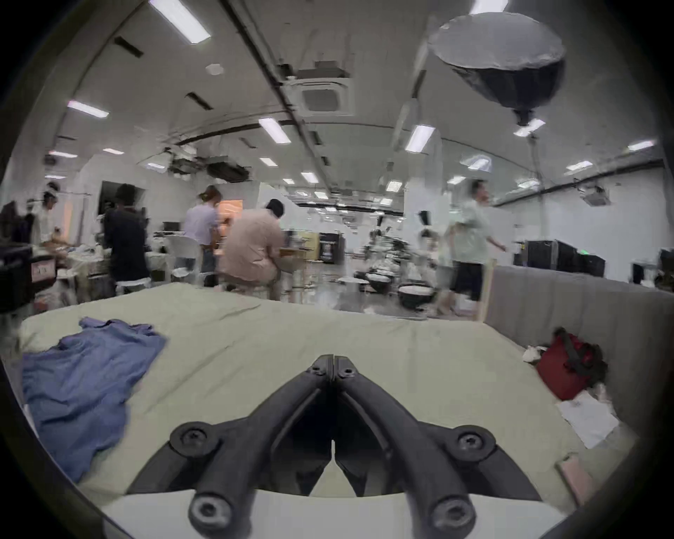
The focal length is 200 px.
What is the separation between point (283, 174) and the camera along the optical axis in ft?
24.730

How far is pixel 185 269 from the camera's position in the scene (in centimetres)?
148.4

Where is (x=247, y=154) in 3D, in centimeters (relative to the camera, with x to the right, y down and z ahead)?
(-348.4, -445.4, 642.6)

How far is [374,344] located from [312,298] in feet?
8.148

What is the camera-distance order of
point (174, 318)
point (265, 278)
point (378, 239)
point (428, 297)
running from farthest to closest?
point (378, 239), point (428, 297), point (265, 278), point (174, 318)

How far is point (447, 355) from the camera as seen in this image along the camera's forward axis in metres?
0.592

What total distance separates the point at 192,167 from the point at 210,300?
7439 millimetres

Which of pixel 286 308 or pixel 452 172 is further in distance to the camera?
pixel 452 172

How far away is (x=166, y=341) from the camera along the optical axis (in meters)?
0.435

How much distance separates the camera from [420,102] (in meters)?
3.751

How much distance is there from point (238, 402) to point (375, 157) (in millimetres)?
8010

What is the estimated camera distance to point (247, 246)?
1.383 meters

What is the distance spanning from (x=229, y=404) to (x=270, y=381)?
0.120 meters

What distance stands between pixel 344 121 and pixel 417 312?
19.544 ft

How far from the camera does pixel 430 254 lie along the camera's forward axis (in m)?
2.867

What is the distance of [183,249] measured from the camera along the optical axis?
137.4 centimetres

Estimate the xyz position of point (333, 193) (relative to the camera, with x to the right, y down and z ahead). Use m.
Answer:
(-0.153, -3.299, 8.285)

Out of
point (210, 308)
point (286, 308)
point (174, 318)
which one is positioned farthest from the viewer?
point (286, 308)

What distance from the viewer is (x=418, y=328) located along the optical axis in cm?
85.8

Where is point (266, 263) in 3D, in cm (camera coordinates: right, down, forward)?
(-54.8, -5.0, 148.3)

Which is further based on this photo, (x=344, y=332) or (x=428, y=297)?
(x=428, y=297)

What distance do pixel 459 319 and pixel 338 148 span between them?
684.8 cm

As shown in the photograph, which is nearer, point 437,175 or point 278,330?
point 278,330
